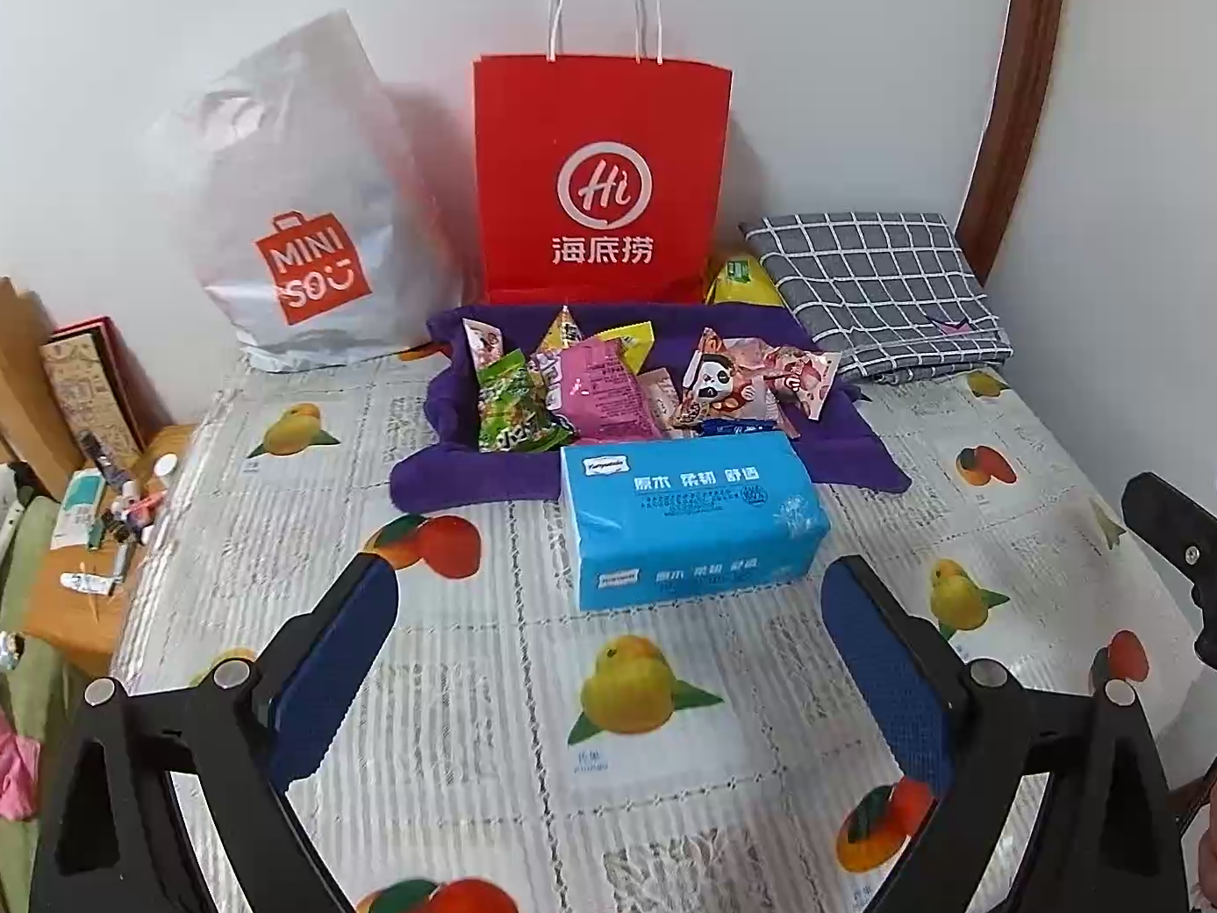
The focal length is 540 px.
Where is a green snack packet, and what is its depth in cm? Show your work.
Location: (519, 422)
Edge pixels: (479, 434), (543, 392)
Span in pixels = sqrt((543 - 479)^2 + (434 - 392)^2) = 77 px
True span ≈ 5.6 cm
Distance from the camera = focal length * true span / span in pixels = 540 * 5.6 / 77 = 39.3 cm
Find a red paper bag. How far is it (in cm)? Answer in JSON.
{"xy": [601, 157], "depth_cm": 43.6}
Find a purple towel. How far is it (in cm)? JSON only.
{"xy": [835, 447], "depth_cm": 37.9}
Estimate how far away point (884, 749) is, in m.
0.234
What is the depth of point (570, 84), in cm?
39.0
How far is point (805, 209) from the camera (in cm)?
61.6
